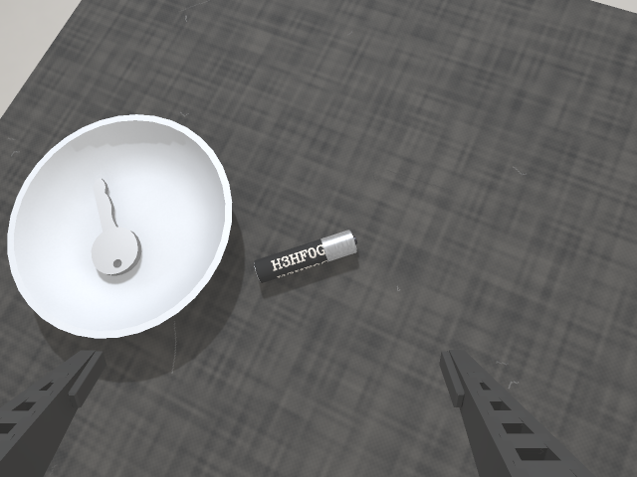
Give me the range from the camera to the bowl near (147, 202). A rough figure will do.
Answer:
Approximately 0.21 m.
From the camera's point of view, is the point at (421, 258) or the point at (26, 171) farther away?
Answer:
The point at (26, 171).
How far does the camera sit from the battery near (306, 256)? A rough figure will do.
Answer:
Approximately 0.19 m.
Depth reading at the point at (615, 166)? A rough figure will do.
Answer:
Approximately 0.20 m.
Measure the straight-line distance from the key near (112, 238) to the bowl near (147, 202). A rough figure will do.
Answer:
Approximately 0.02 m.
How far does the point at (615, 166) sit from the battery near (306, 256)? A rough figure will do.
Answer:
Approximately 0.14 m.
How far does the key near (112, 238) lie from the point of view of this shot? A rough figure will do.
Answer:
Approximately 0.20 m.
